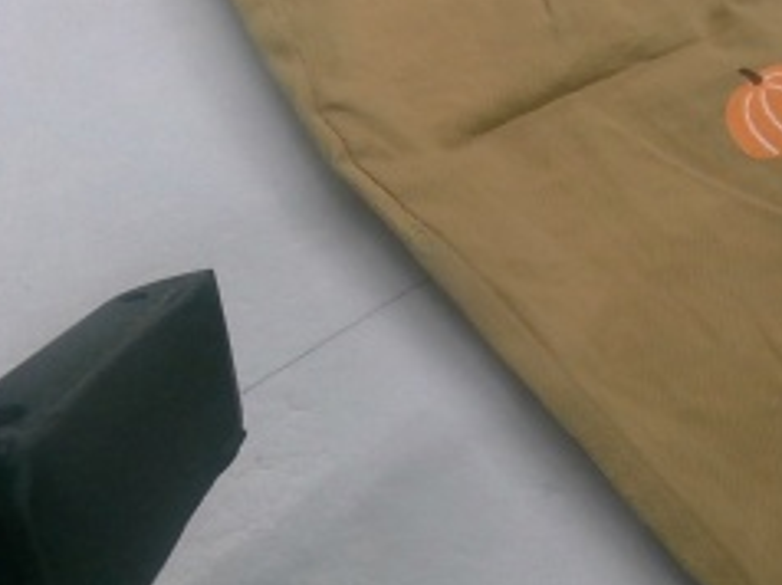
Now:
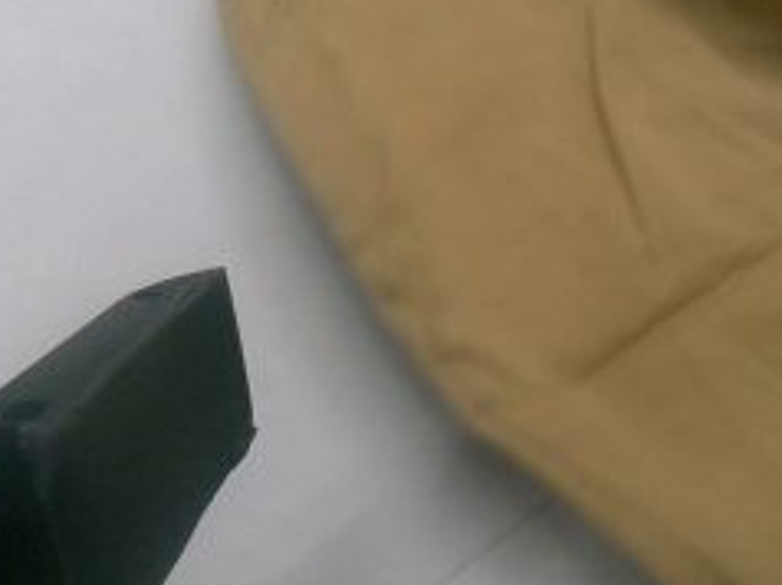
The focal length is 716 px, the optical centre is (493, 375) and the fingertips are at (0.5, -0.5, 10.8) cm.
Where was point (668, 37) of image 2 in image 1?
out of view
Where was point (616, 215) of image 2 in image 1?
[526, 0]
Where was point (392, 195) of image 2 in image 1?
out of view
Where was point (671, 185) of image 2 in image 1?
out of view
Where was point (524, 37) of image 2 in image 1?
out of view
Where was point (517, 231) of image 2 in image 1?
[426, 14]
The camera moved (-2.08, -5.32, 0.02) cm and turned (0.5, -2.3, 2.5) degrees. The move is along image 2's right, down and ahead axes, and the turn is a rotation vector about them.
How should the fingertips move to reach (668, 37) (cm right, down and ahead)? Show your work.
Same point in image 1: out of view, so can't triangulate
Depth ~ 20.9 cm
Right of the camera = (x - centre x) * depth / focal length = (668 - 493) * 20.9 / 716 = 5.1 cm
Down from the camera = (y - centre y) * depth / focal length = (37 - 375) * 20.9 / 716 = -9.9 cm
From the fingertips = (right, down, depth) - fingertips = (5.1, -9.9, 20.9) - (0.5, -0.5, 10.8) = (4.6, -9.4, 10.1) cm
Between the fingers? no
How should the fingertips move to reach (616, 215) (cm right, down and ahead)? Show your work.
Same point in image 1: (526, 0)
Lens distortion: small
Without the rotation = (526, 0) rotated by (-0.5, 2.3, -2.5) degrees = (538, 5)
Parallax in y = 5 - 215 = -210 px
Pixels from centre = 5 - 375 = -370 px
Depth = (focal length * move down - pixels from centre * move ahead) / parallax = (716 * (-5.32) - (-370) * 0.02) / (-210) = (-3809.12 - (-7.4)) / (-210) = -3801.72 / (-210) = 18.1 cm
Right of the camera = (x - centre x) * depth / focal length = (616 - 493) * 18.1 / 716 = 3.1 cm
Down from the camera = (y - centre y) * depth / focal length = (215 - 375) * 18.1 / 716 = -4.0 cm
From the fingertips = (right, down, depth) - fingertips = (3.1, -4.0, 18.1) - (0.5, -0.5, 10.8) = (2.6, -3.5, 7.3) cm
Between the fingers? no
